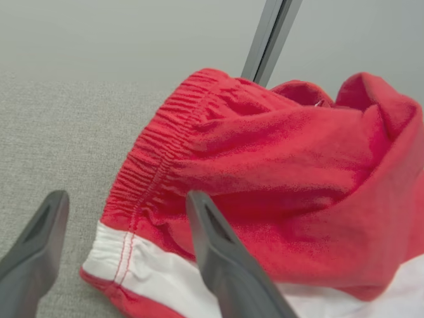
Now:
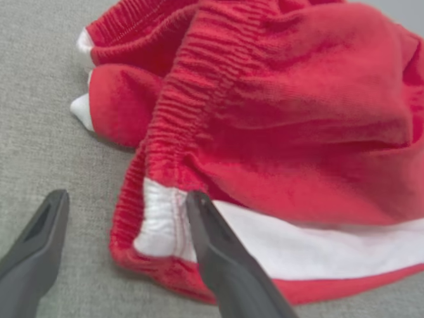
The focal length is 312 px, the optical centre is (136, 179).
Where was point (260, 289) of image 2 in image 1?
on the gripper
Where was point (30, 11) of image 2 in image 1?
[100, 122]
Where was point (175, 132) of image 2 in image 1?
moved
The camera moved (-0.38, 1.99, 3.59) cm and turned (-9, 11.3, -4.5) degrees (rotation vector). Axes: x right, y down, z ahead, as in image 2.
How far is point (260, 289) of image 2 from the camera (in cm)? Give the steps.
In image 1: it moves with the camera, so can't triangulate
Depth by eye: about 6.6 cm
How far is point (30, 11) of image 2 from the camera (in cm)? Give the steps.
In image 1: (100, 122)
Lens distortion: small
Without the rotation = (100, 122) rotated by (9, -11.3, 4.5) degrees = (39, 60)
Shift in y = 60 - 11 = 49 px
Pixels from centre = 60 - 179 = -119 px
Depth = (focal length * move down - pixels from centre * move ahead) / shift = (312 * 1.99 - (-119) * 3.59) / 49 = (620.88 - (-427.21)) / 49 = 1048.09 / 49 = 21.4 cm
